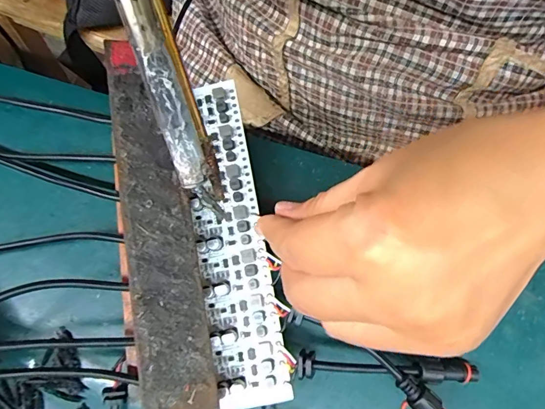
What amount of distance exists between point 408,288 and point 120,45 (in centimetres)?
18.8

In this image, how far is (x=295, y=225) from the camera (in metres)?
0.153

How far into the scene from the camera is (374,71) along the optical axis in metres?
0.262

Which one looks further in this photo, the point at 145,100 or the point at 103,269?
the point at 103,269

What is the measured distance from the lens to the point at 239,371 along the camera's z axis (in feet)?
0.643

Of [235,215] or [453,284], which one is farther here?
[235,215]

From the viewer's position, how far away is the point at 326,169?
234mm

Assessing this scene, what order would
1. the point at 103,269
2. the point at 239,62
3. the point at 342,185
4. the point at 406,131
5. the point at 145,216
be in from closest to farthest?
the point at 342,185
the point at 145,216
the point at 103,269
the point at 406,131
the point at 239,62

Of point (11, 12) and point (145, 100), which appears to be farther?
point (11, 12)

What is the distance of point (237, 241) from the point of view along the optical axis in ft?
0.686

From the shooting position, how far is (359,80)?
264mm

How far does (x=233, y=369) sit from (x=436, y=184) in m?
0.137

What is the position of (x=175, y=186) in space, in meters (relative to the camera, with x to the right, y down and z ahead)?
(-0.048, -0.009, 0.199)

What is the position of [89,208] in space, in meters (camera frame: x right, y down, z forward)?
(-0.110, 0.002, 0.243)

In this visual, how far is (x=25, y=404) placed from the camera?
0.220m

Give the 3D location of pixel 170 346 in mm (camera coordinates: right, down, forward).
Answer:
(-45, 63, 177)

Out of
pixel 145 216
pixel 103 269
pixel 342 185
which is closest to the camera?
pixel 342 185

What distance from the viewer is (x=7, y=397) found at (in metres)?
0.221

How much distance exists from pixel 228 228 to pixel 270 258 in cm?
2.8

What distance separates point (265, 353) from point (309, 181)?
0.099 metres

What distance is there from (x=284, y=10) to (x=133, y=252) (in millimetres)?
203

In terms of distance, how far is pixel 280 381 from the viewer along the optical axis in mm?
191

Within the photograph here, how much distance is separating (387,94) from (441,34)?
0.049 meters
